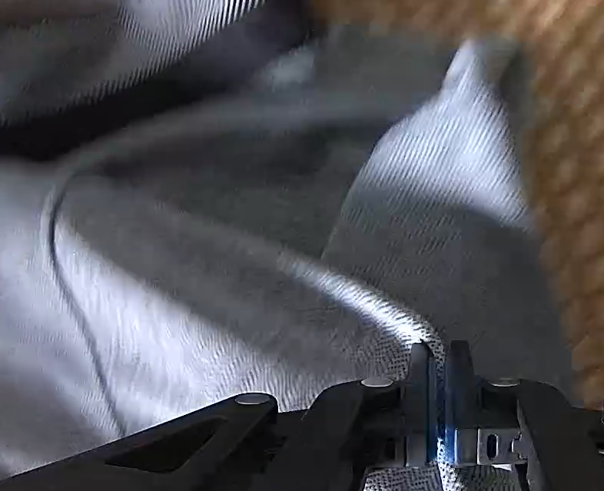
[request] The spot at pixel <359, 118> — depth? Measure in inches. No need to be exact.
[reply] 8 in
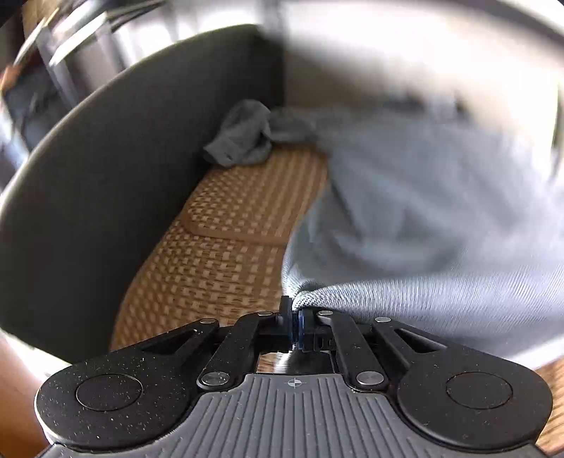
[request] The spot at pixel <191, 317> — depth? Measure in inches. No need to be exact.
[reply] 11 in
